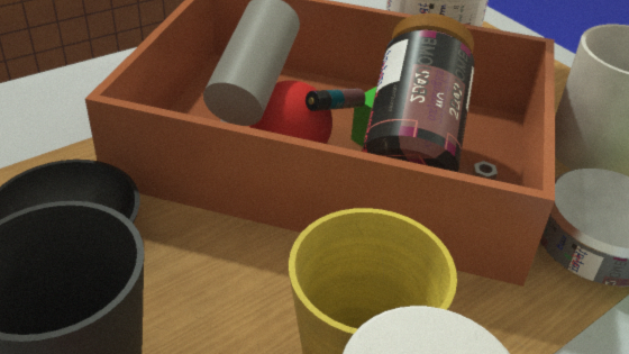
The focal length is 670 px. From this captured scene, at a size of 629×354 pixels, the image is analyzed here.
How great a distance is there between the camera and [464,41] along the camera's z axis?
45.9 centimetres

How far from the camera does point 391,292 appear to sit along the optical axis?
37.2 cm

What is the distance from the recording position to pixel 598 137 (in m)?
0.494

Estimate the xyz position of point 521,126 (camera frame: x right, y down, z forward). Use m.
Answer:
(0.175, -0.043, 0.559)

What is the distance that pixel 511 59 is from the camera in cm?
54.2

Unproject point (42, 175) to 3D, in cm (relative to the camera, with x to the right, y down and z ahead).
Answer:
(-18.5, -0.1, 45.5)

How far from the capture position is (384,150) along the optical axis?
1.382ft

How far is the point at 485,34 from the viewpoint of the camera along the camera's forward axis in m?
0.535

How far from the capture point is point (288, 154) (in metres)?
0.416

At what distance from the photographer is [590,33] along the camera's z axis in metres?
0.502

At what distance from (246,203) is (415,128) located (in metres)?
0.126

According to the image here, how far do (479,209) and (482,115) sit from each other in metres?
0.188

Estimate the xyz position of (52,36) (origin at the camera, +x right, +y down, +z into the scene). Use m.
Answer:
(-0.281, -0.151, 0.710)

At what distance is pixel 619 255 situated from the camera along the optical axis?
41.2cm
